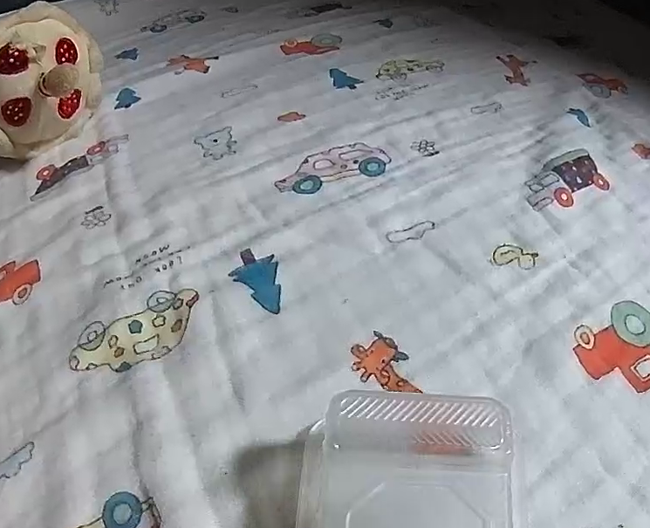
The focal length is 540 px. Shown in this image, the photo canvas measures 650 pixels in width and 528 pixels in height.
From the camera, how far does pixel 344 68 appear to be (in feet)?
1.057

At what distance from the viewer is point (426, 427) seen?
0.128 metres

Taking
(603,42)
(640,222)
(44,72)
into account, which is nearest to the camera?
(640,222)

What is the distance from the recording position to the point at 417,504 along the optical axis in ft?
0.371

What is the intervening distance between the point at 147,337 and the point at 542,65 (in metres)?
0.311

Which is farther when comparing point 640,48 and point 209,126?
point 640,48

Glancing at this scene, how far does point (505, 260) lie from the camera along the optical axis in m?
0.196

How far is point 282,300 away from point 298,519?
0.079 m

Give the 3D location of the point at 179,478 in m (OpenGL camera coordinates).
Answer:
(-0.042, -0.057, -0.138)

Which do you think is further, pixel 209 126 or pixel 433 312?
pixel 209 126

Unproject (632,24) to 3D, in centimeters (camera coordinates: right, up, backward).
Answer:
(29.9, 27.7, -46.3)

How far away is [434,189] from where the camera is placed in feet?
0.746

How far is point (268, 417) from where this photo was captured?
15.1cm

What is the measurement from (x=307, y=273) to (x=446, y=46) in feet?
0.804

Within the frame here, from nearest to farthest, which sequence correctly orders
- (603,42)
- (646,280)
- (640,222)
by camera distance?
(646,280), (640,222), (603,42)

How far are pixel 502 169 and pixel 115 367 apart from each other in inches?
7.24

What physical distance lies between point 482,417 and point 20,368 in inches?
6.15

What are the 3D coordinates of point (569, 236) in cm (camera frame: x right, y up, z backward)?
(9.9, 1.5, -20.6)

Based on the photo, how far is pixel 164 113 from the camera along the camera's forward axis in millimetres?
291

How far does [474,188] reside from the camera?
0.229 m

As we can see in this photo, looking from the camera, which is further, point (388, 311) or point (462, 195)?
point (462, 195)

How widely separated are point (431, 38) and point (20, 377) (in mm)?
334

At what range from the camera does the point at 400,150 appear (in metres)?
0.250
